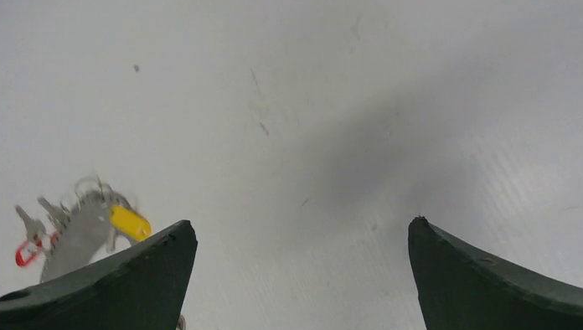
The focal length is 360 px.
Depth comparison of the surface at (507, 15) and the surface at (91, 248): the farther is the surface at (91, 248).
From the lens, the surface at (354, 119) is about 27 centimeters away.
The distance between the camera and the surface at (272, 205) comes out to 30 centimeters.
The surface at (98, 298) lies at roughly 8 centimeters from the camera.
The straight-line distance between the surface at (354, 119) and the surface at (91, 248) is 30 centimeters.
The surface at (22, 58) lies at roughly 41 centimeters from the camera.
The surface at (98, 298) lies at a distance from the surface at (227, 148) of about 24 centimeters.
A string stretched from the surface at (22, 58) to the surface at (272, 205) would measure 34 centimeters.
